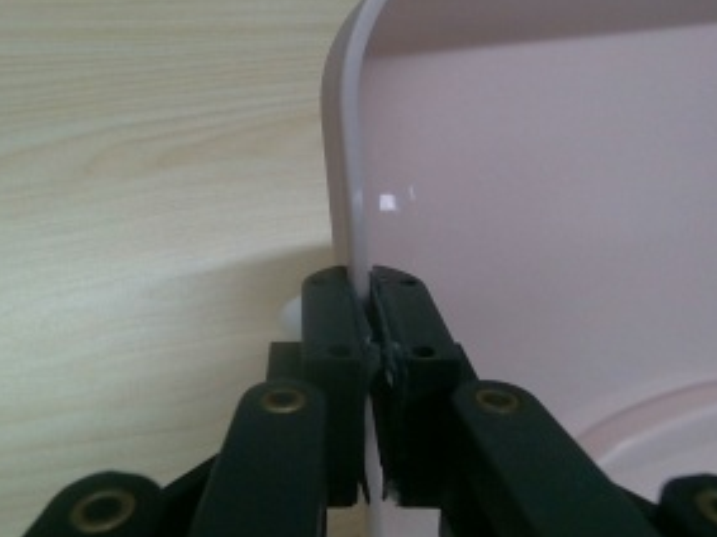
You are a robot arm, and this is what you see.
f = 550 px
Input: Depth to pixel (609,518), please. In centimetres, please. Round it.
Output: Roughly 6 cm from the viewpoint.
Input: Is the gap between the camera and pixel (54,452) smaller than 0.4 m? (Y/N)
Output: Y
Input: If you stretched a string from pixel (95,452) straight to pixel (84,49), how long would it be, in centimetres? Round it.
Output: The distance is about 19 cm.
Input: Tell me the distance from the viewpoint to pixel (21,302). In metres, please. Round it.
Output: Roughly 0.23 m.
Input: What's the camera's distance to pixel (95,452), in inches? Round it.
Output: The camera is 9 in from pixel (95,452).
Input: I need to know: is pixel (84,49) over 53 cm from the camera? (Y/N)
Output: N
